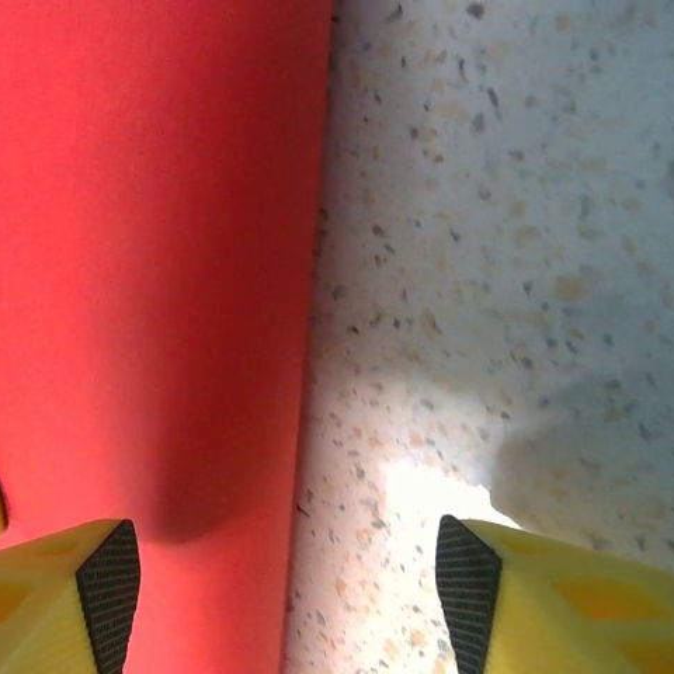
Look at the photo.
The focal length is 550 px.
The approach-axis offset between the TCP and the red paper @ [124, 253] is 22 mm.
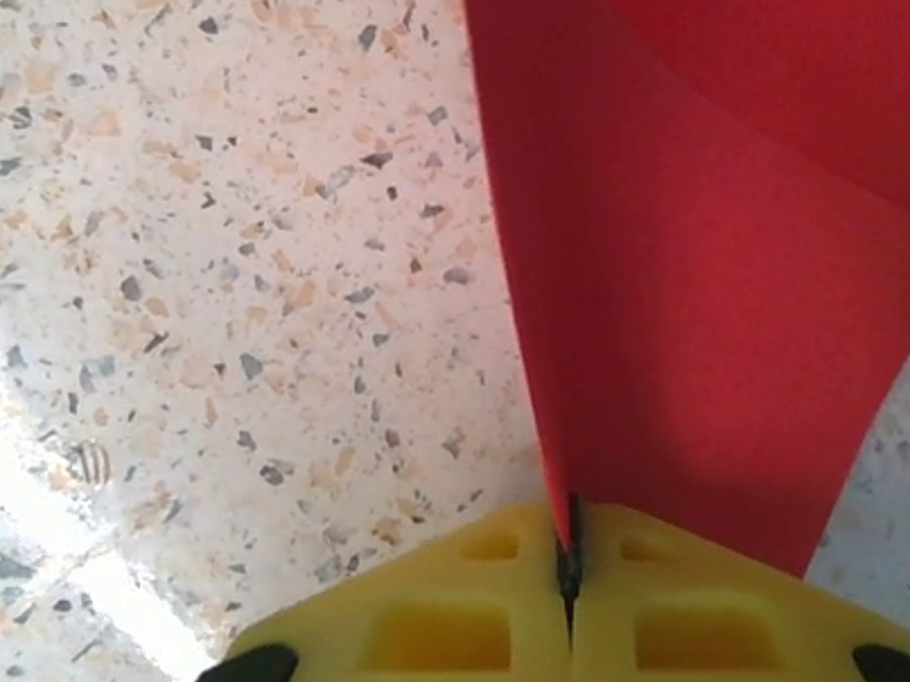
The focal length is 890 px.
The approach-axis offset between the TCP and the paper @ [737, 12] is 42 mm.
